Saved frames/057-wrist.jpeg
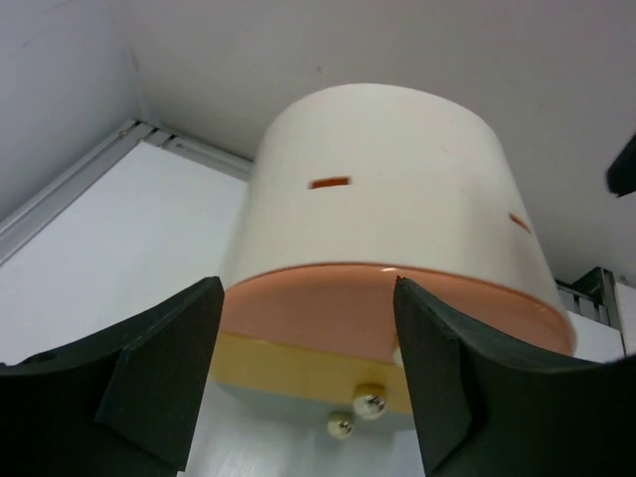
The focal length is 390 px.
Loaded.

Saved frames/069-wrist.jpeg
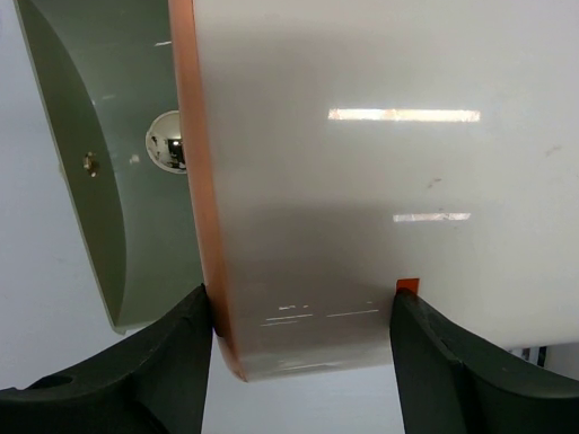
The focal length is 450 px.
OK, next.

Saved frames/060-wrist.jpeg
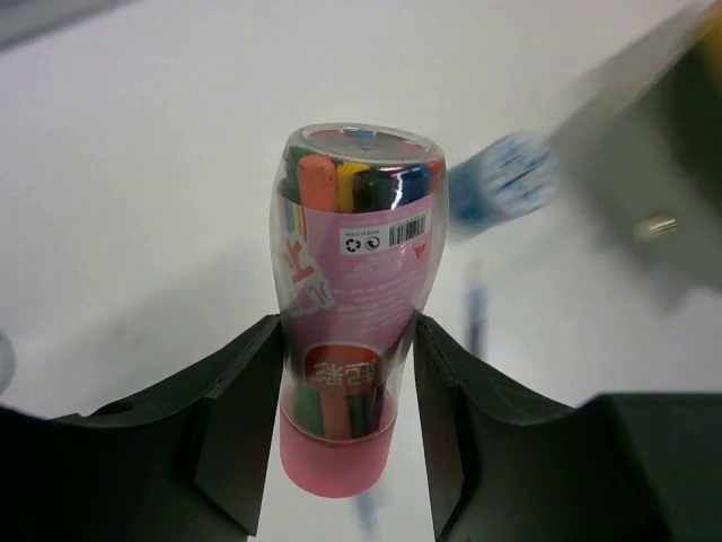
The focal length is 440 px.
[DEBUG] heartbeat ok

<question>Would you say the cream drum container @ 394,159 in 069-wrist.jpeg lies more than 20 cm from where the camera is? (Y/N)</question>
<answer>N</answer>
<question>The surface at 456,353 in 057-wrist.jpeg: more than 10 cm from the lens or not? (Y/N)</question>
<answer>N</answer>
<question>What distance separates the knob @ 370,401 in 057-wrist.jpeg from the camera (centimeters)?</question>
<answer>24.7 cm</answer>
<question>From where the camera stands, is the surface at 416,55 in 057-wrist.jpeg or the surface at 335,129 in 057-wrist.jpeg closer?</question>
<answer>the surface at 335,129 in 057-wrist.jpeg</answer>
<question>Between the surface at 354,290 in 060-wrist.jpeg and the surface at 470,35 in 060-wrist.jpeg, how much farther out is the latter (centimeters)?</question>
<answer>27.1 cm</answer>
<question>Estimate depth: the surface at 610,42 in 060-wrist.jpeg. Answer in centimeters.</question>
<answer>42.4 cm</answer>
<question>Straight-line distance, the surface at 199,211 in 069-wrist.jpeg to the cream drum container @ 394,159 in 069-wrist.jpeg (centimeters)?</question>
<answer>5.2 cm</answer>
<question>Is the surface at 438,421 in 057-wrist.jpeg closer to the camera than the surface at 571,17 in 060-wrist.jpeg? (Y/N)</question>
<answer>Y</answer>
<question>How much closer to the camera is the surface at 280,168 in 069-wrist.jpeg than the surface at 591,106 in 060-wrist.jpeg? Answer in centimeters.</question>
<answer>30.4 cm</answer>
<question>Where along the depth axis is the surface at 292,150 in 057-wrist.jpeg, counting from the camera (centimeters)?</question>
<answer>24.5 cm</answer>
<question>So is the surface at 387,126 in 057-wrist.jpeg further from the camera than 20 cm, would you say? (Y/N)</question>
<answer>Y</answer>
